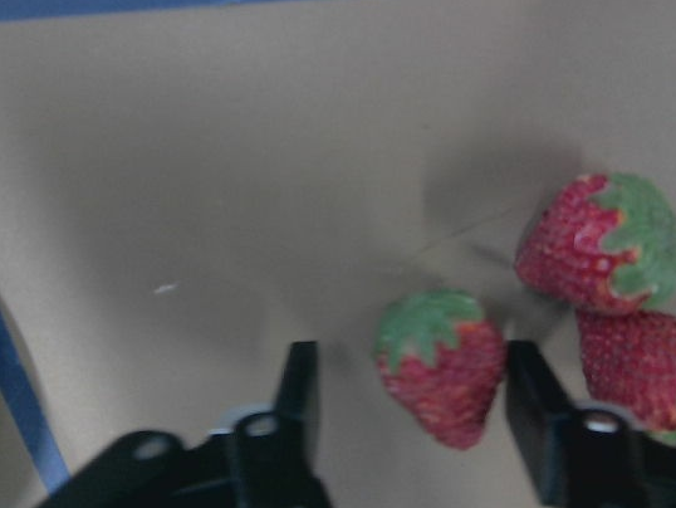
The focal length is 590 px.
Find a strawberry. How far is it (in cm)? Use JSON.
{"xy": [440, 356], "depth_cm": 13.2}
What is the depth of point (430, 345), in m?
0.133
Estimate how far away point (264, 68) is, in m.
0.128
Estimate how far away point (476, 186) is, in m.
0.141
